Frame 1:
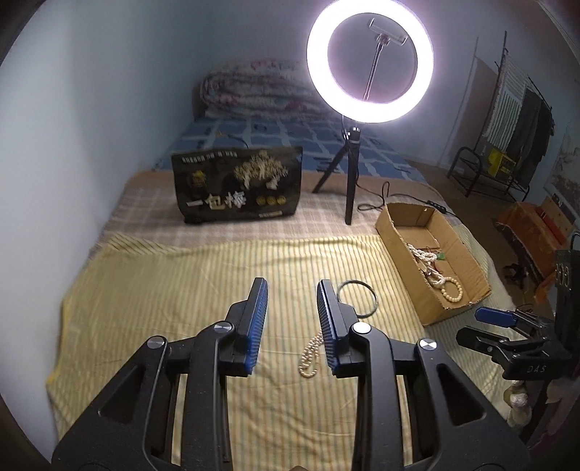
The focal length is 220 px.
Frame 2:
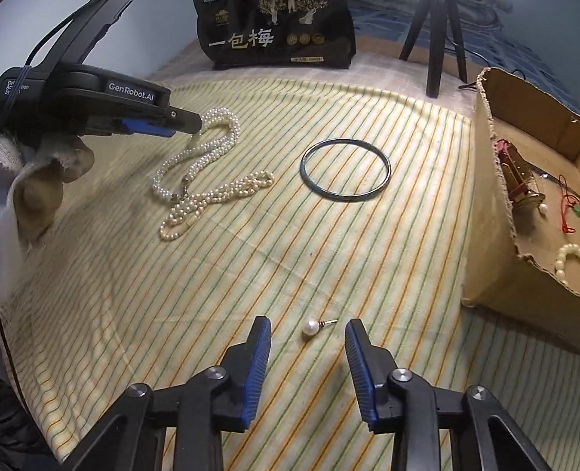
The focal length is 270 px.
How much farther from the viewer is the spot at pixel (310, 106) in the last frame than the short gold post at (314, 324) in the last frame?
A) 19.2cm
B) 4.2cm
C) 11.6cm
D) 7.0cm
C
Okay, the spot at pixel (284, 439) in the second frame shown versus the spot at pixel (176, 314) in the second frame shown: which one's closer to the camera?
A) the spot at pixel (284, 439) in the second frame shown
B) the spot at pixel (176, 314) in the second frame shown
A
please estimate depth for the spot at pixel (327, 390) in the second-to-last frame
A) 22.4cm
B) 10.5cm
A
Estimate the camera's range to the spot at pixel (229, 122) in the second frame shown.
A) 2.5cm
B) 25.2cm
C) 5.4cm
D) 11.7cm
B
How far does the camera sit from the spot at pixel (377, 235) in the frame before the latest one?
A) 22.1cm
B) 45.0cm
B
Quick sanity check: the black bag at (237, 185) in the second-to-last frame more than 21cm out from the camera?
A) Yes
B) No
A
